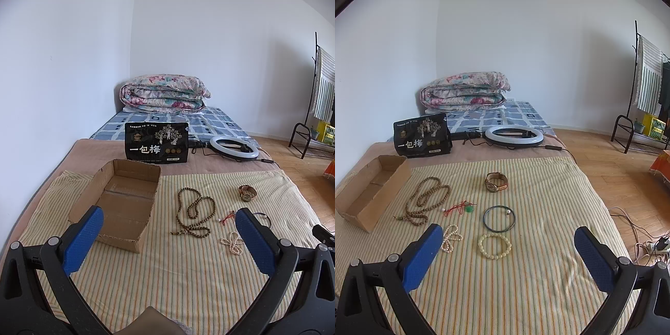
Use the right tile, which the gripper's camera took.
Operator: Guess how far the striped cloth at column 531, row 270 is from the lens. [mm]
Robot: 228 mm
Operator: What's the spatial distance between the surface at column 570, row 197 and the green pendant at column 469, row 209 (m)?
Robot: 0.254 m
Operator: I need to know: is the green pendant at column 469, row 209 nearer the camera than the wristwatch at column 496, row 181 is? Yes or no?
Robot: yes
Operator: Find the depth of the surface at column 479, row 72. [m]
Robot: 1.122 m
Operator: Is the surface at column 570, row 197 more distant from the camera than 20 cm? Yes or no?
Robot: yes
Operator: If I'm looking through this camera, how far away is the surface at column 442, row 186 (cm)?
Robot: 41.0 cm
